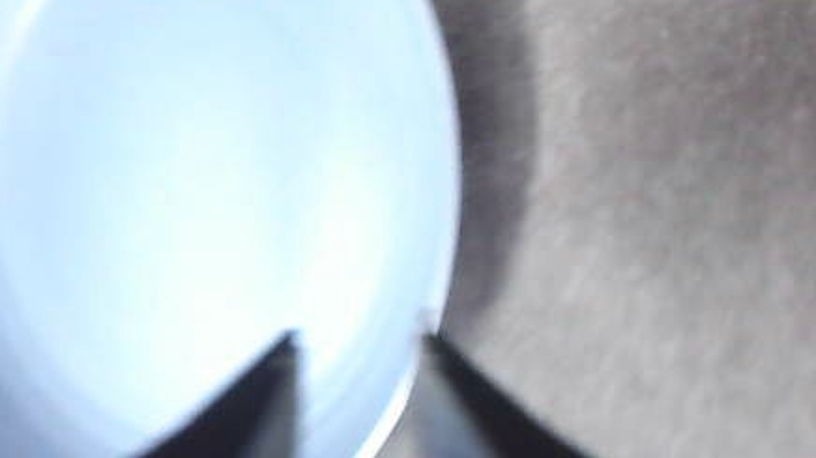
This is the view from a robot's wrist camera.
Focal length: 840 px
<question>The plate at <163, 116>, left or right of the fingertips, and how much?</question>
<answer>Close to 57 millimeters left.</answer>
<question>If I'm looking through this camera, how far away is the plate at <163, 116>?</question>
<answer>Somewhere near 242 millimeters.</answer>
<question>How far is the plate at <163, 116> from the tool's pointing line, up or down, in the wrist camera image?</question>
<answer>4 millimeters up relative to the gripper axis.</answer>
